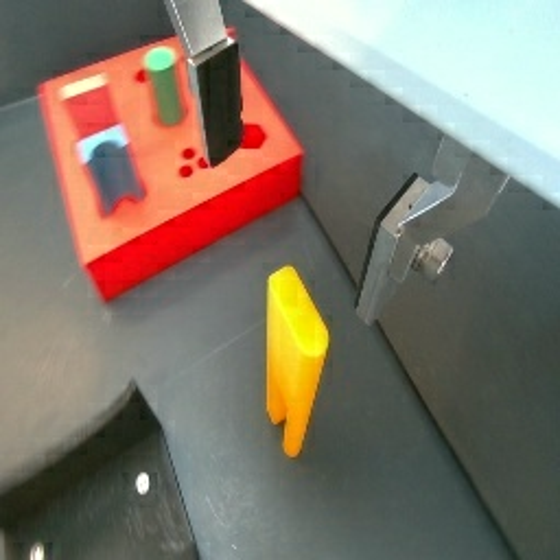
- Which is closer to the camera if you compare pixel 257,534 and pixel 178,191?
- pixel 257,534
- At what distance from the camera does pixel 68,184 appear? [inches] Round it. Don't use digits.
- thirteen inches
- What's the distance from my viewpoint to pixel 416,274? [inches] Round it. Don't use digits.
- twelve inches
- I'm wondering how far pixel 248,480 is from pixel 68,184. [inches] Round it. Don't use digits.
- eleven inches
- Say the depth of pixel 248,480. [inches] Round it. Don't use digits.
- eleven inches
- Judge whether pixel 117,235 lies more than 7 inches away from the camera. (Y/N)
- Y
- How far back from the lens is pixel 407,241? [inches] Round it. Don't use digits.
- four inches
